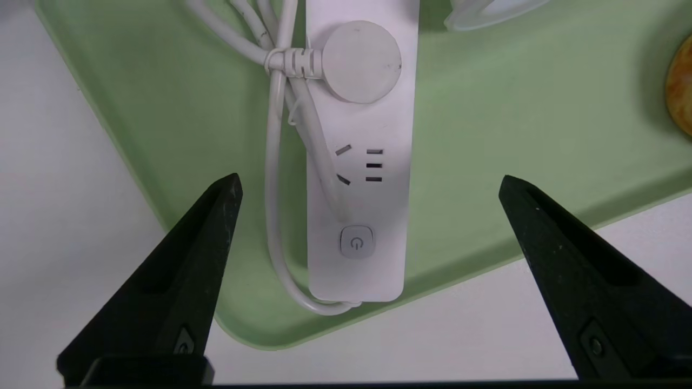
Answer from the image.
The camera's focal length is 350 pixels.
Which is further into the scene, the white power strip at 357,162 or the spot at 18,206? spot at 18,206
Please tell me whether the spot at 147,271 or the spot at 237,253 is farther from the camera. spot at 237,253
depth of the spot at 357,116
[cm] 15.5
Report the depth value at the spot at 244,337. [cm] 20.7
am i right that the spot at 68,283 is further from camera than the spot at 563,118 yes
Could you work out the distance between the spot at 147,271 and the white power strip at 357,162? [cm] 10.1
